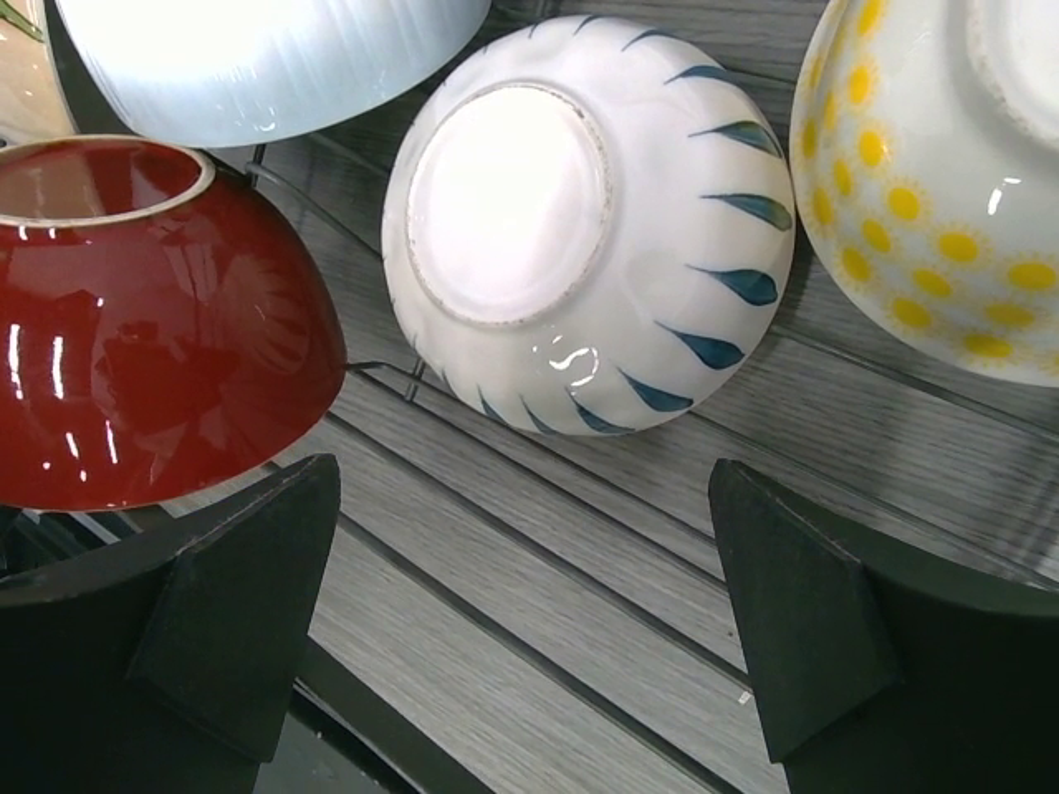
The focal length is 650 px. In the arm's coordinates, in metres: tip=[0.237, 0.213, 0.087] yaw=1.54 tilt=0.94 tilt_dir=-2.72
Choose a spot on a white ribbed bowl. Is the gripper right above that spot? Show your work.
White ribbed bowl: pixel (589, 215)
Spot straight below the gripper: (638, 441)
Error right in the picture ≈ 0.017 m, after correcting for the viewing angle (in raw pixels, the point is left of the landing spot)
Error up in the picture ≈ 0.057 m
Picture right, in the arm's axes = (cos(yaw), sin(yaw)) = (cos(1.54), sin(1.54)) = (0.031, 1.000)
Picture up, in the arm's axes = (-sin(yaw), cos(yaw)) = (-1.000, 0.031)
Move = error right * picture right + error up * picture up = 0.017 * (0.031, 1.000) + 0.057 * (-1.000, 0.031) = (-0.056, 0.019) m
Goal = tip + move = (0.237, 0.213) + (-0.056, 0.019) = (0.181, 0.232) m
Length of the move = sqrt((-0.056)^2 + 0.019^2) = 0.059 m
Lined up (within 0.02 m)? 0.059 >= 0.02, so no
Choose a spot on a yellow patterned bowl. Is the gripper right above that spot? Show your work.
Yellow patterned bowl: pixel (924, 123)
Spot straight below the gripper: (638, 441)
Error right in the picture ≈ 0.078 m
Error up in the picture ≈ 0.066 m
Picture right, in the arm's axes = (cos(yaw), sin(yaw)) = (cos(1.54), sin(1.54)) = (0.031, 1.000)
Picture up, in the arm's axes = (-sin(yaw), cos(yaw)) = (-1.000, 0.031)
Move = error right * picture right + error up * picture up = 0.078 * (0.031, 1.000) + 0.066 * (-1.000, 0.031) = (-0.064, 0.080) m
Goal = tip + move = (0.237, 0.213) + (-0.064, 0.080) = (0.173, 0.293) m
Length of the move = sqrt((-0.064)^2 + 0.080^2) = 0.102 m
Lined up (within 0.02 m)? 0.102 >= 0.02, so no
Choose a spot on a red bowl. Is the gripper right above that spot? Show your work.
Red bowl: pixel (174, 351)
Spot straight below the gripper: (638, 441)
Error right in the picture ≈ -0.076 m
Error up in the picture ≈ 0.027 m
Picture right, in the arm's axes = (cos(yaw), sin(yaw)) = (cos(1.54), sin(1.54)) = (0.031, 1.000)
Picture up, in the arm's axes = (-sin(yaw), cos(yaw)) = (-1.000, 0.031)
Move = error right * picture right + error up * picture up = -0.076 * (0.031, 1.000) + 0.027 * (-1.000, 0.031) = (-0.029, -0.075) m
Goal = tip + move = (0.237, 0.213) + (-0.029, -0.075) = (0.208, 0.138) m
Length of the move = sqrt((-0.029)^2 + (-0.075)^2) = 0.080 m
Lined up (within 0.02 m)? 0.080 >= 0.02, so no
